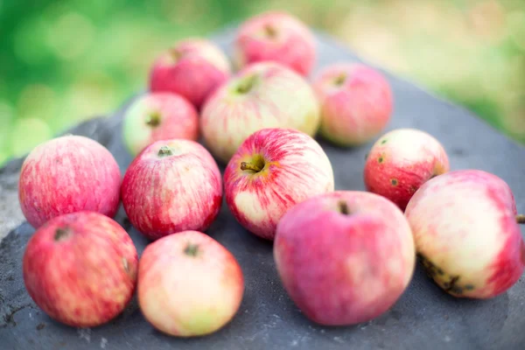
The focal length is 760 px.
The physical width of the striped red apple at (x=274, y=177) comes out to 60 mm.
